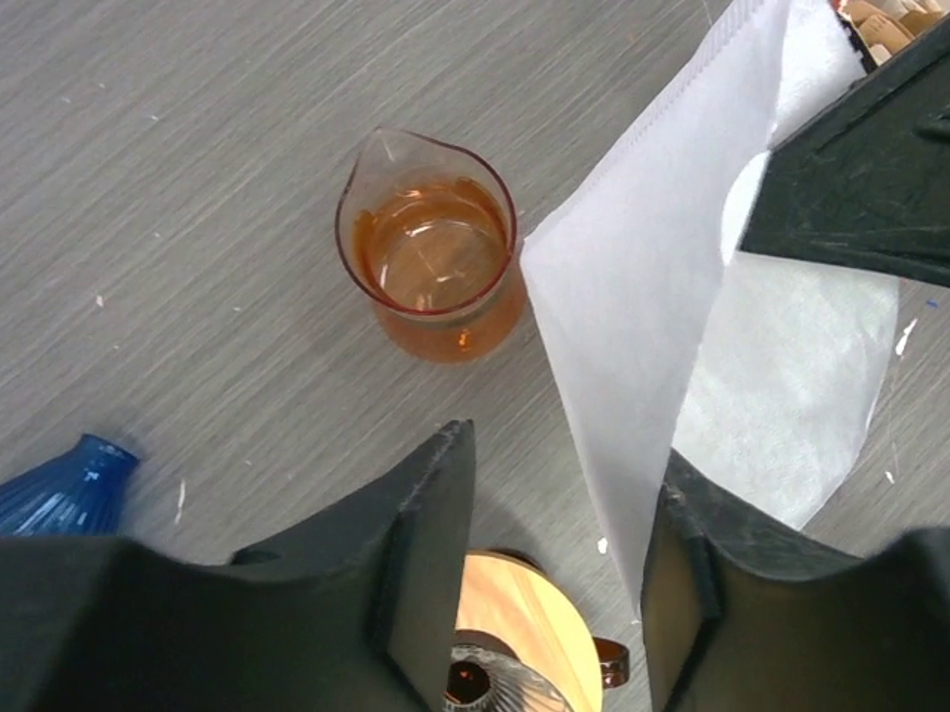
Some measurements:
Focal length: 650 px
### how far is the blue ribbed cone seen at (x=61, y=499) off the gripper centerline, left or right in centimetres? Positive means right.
-24.4

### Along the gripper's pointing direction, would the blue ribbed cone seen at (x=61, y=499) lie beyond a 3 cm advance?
Yes.

